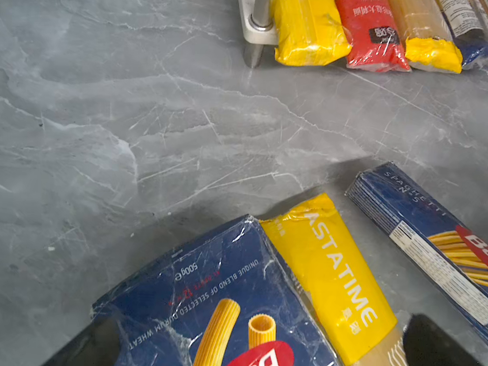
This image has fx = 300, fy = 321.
**Question:** The yellow spaghetti bag at pixel x=309, y=234: left or right of the hand?
A. right
B. left
**Answer:** A.

**Question:** In the approach direction, what's the distance between the fingertips and the yellow spaghetti bag at pixel x=309, y=234?
A. 9.8 centimeters
B. 5.4 centimeters
C. 17.6 centimeters
**Answer:** C.

